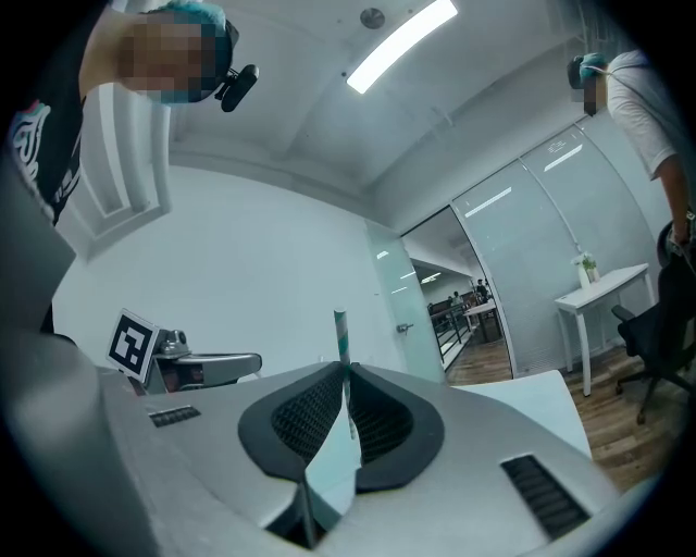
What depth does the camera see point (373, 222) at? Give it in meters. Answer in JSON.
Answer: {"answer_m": 2.070}
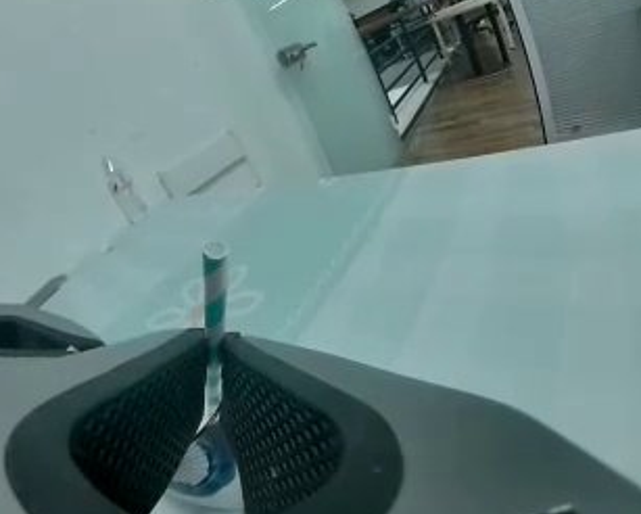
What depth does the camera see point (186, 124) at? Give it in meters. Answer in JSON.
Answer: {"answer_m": 0.914}
